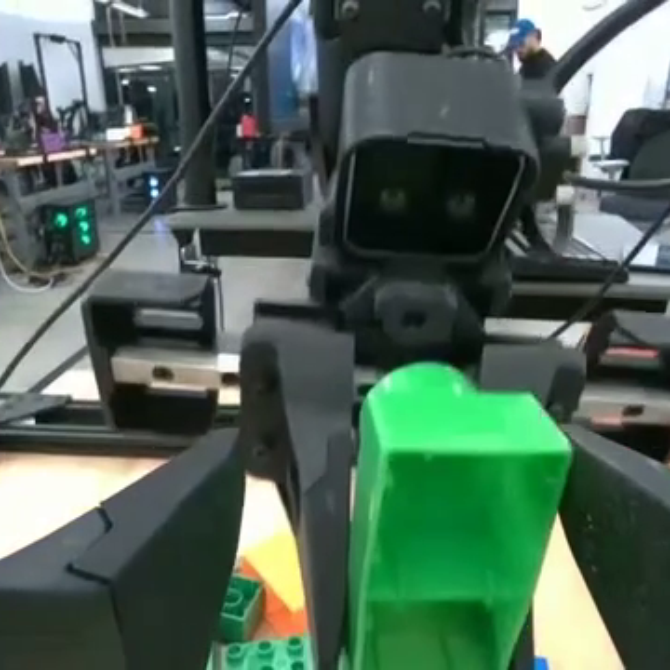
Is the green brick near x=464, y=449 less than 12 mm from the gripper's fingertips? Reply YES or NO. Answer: NO.
